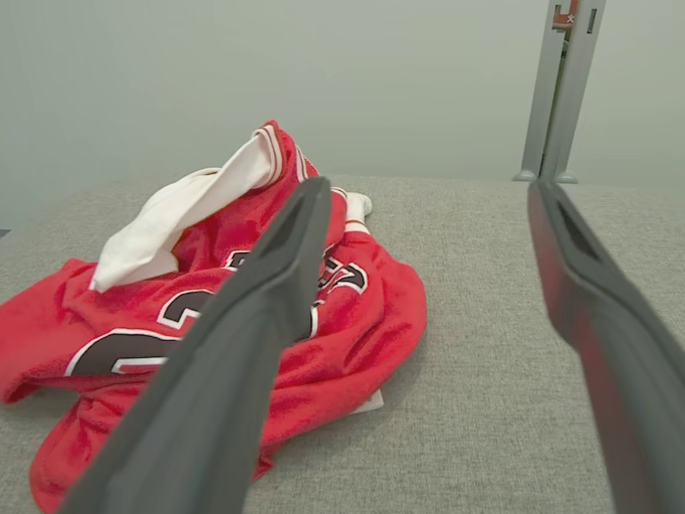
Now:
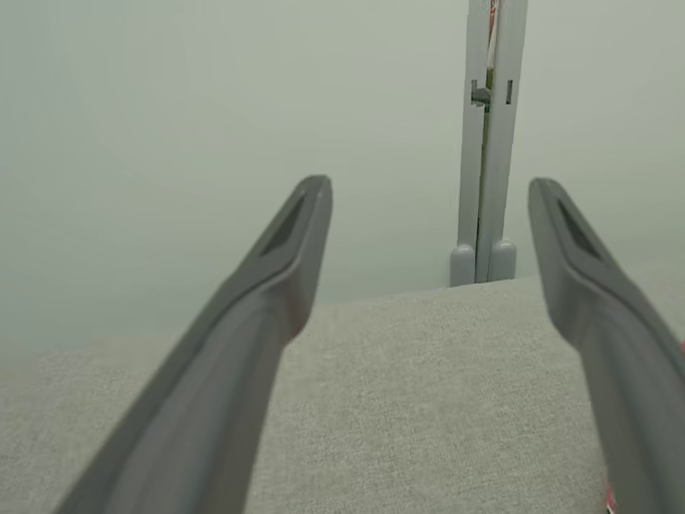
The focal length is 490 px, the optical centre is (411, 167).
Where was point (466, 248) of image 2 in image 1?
[529, 175]
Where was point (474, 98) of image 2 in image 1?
[554, 27]
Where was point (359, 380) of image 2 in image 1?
[420, 221]
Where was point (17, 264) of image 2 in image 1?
[132, 135]
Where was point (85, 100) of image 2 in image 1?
out of view
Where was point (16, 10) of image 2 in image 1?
out of view
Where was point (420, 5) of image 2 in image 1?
out of view
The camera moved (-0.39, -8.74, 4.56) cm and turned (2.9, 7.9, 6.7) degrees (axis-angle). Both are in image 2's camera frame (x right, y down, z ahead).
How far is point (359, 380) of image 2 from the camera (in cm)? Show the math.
Same point in image 1: (420, 221)
Lens distortion: small
Corrected for the turn = (420, 221) rotated by (-2.9, -7.9, -6.7) degrees = (360, 249)
Parallax in y = 249 - 380 = -131 px
Pixels from centre = 249 - 167 = 82 px
Depth = (focal length * move down - pixels from centre * move ahead) / parallax = (490 * (-8.74) - 82 * 4.56) / (-131) = (-4282.6 - 373.92) / (-131) = -4656.52 / (-131) = 35.5 cm
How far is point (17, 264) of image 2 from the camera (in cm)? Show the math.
Same point in image 1: (132, 135)
Lens distortion: too large to triangulate
Depth ≈ 64.9 cm
